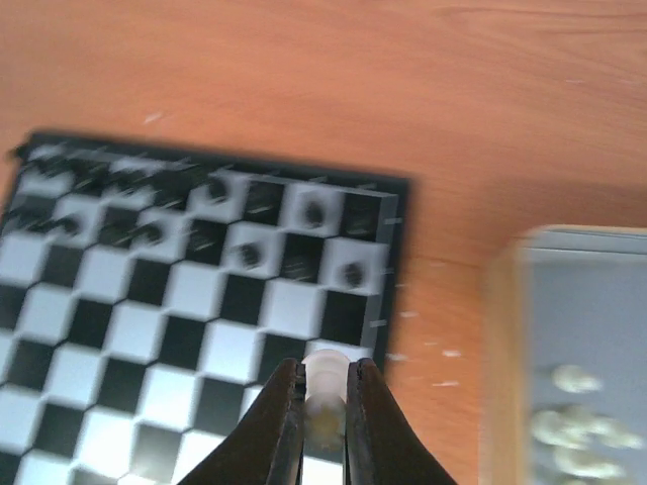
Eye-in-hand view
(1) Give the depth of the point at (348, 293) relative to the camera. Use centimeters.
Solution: Approximately 23.9 cm.
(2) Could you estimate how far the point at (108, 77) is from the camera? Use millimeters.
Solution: It's about 310 mm away.
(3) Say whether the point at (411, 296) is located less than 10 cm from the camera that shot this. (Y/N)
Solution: N
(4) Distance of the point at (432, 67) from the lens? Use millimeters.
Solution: I'd say 286 mm.
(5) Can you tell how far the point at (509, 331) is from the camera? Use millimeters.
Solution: Roughly 201 mm from the viewpoint.
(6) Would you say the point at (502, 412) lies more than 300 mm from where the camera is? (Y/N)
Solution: N
